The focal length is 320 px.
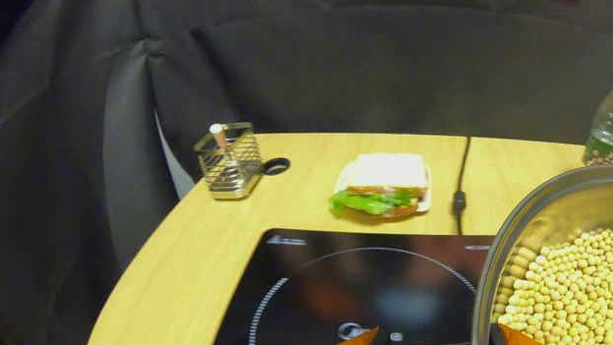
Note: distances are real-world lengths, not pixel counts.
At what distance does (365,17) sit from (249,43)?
278mm

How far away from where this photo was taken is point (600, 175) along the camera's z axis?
0.143 metres

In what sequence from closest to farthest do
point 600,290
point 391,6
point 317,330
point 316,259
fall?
point 600,290 → point 317,330 → point 316,259 → point 391,6

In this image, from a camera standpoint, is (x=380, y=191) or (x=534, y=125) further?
(x=534, y=125)

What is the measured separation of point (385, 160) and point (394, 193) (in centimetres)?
9.9

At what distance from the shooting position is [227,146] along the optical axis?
1.568 ft

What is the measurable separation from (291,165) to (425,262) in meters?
0.379

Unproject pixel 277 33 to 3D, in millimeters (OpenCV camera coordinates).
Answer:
(-94, -349, 658)

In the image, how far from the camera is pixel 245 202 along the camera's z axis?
0.517 metres

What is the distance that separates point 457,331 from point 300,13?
27.47 inches

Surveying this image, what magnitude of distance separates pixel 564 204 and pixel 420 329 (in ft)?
0.521

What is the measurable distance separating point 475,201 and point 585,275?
28.9cm

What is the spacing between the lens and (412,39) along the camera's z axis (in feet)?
1.831

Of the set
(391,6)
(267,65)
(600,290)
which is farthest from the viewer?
(267,65)

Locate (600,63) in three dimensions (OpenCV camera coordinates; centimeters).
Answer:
(56.2, -28.5, 39.6)

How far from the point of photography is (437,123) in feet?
2.111

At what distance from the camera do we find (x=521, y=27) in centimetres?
44.1

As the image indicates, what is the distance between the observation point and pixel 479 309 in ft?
0.342

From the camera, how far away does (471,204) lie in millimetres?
408

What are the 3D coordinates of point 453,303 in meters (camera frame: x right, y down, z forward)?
(0.118, 0.129, 0.226)

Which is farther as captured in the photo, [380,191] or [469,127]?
[469,127]

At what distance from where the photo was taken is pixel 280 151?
0.674 metres

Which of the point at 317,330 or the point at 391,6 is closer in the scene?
the point at 317,330
